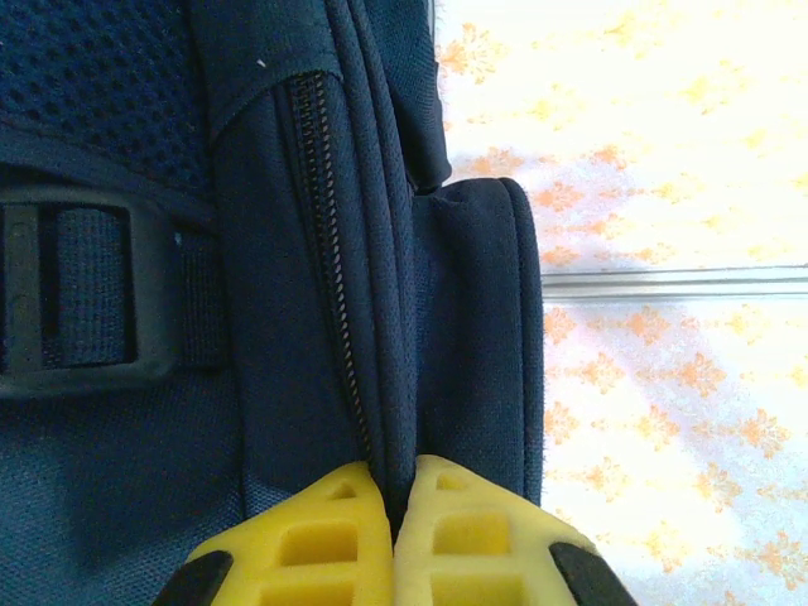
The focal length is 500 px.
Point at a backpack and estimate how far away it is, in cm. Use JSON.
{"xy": [256, 302], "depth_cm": 10.7}
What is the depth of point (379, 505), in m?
0.073
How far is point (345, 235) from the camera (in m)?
0.085
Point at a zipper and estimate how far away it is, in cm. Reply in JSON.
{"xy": [307, 89], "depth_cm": 9.0}
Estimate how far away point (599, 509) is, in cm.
64.0
